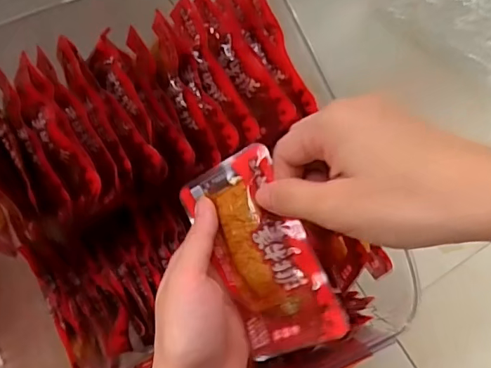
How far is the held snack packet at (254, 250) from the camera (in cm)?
27.6
